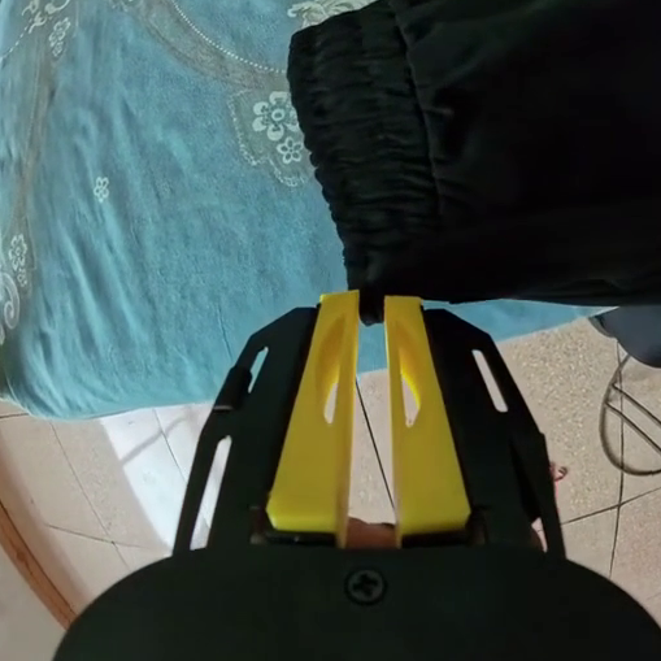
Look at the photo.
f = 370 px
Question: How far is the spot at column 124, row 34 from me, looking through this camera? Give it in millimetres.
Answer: Roughly 309 mm.

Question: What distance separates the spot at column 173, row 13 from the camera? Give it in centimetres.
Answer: Depth: 29.3 cm.

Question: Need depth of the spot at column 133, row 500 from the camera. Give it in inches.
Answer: Around 60.2 in.

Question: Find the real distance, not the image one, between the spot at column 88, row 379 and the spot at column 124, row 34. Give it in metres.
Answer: Close to 0.423 m.

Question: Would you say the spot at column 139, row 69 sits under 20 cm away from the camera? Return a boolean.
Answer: false

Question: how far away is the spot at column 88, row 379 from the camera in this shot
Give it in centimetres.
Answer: It's about 40.1 cm away.

